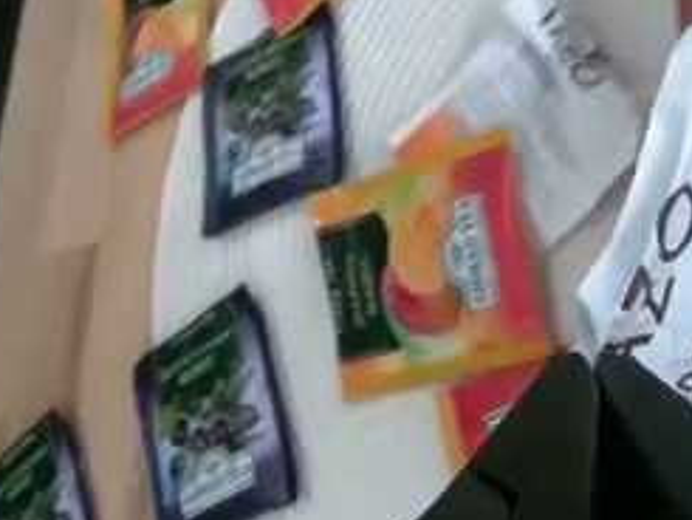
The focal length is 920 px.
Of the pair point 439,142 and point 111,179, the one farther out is point 111,179.
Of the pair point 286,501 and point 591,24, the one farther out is point 286,501.
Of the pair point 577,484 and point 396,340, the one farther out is point 396,340.
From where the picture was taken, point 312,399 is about 12 inches away.
